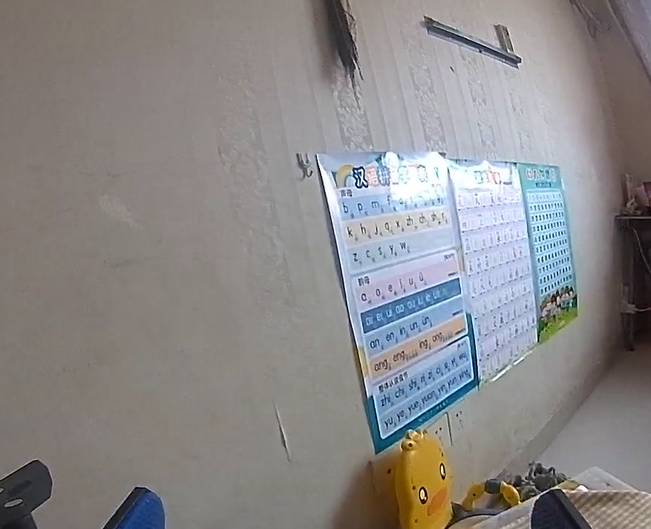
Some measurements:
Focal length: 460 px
Less than 1000 mm from the camera: is that where the point at [336, 128] is? Answer yes or no.
Yes.
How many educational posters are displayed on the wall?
Three posters
Which is at less depth: the yellow duck toy at [424, 487] or the point at [623, 291]?
The yellow duck toy at [424, 487].
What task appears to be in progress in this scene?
No particular task is evident, as the gripper is not seen holding or handling anything.
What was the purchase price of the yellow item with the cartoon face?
The photo does not show what the yellow item cost, so I cannot tell.
